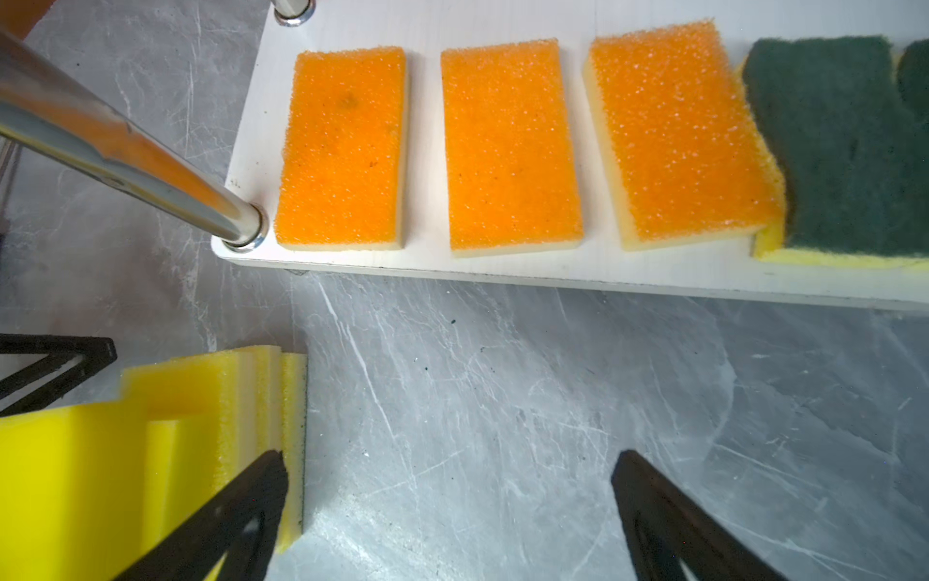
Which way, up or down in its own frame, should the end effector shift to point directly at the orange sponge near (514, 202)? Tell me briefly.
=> It's up.
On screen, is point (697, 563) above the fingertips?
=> No.
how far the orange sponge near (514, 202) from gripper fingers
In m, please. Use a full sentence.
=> Distance from the claw tips to the orange sponge near (514, 202) is estimated at 0.122m.
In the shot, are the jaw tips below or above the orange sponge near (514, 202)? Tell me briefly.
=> In the shot, the jaw tips are below the orange sponge near (514, 202).
